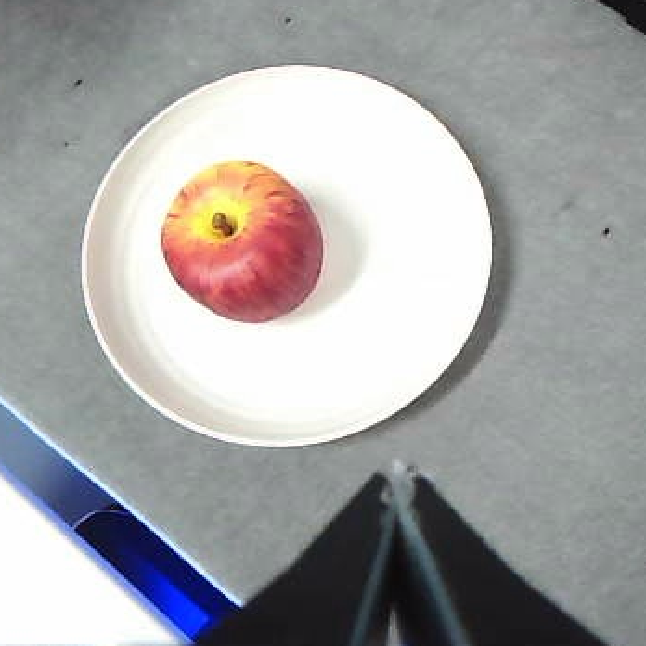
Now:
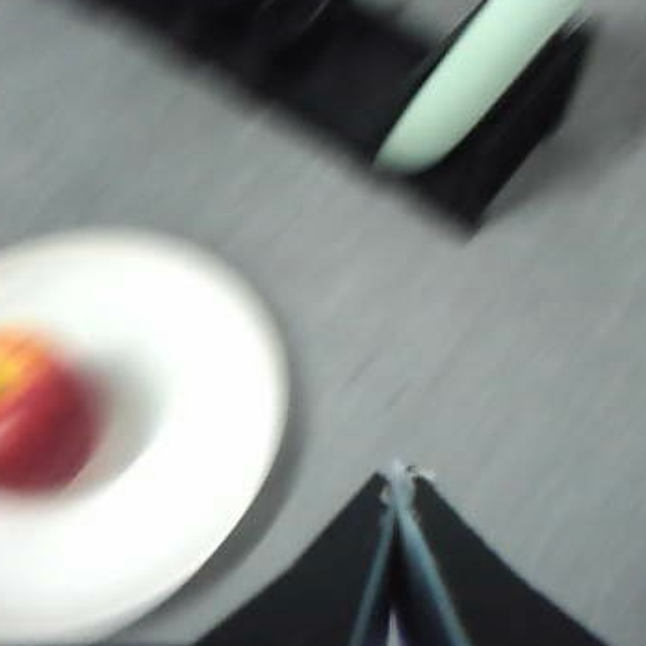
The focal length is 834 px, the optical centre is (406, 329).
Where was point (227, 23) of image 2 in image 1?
out of view
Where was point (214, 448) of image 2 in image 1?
[426, 283]
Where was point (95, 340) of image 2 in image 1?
[304, 170]
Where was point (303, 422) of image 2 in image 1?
[509, 258]
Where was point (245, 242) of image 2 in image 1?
[446, 64]
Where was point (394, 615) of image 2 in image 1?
on the gripper
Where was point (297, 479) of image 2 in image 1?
[505, 315]
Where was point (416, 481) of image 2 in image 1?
on the gripper
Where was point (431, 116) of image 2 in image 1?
out of view
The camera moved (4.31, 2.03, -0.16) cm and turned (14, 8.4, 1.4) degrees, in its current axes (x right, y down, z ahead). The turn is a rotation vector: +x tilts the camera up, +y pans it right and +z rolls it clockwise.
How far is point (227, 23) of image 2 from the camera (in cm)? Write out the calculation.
In image 1: out of view, so can't triangulate
Depth ~ 53.1 cm
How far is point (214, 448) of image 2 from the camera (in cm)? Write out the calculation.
In image 1: (426, 283)
Lens distortion: small
Corrected for the turn = (426, 283) rotated by (-14, -8.4, -1.4) degrees = (303, 491)
Disparity in x = 303 - 214 = 89 px
Pixels from centre = 303 - 406 = -103 px
Depth = (focal length * move right - pixels from centre * move ahead) / disparity = (834 * 4.31 - (-103) * (-0.16)) / 89 = (3594.54 - 16.48) / 89 = 3578.06 / 89 = 40.2 cm
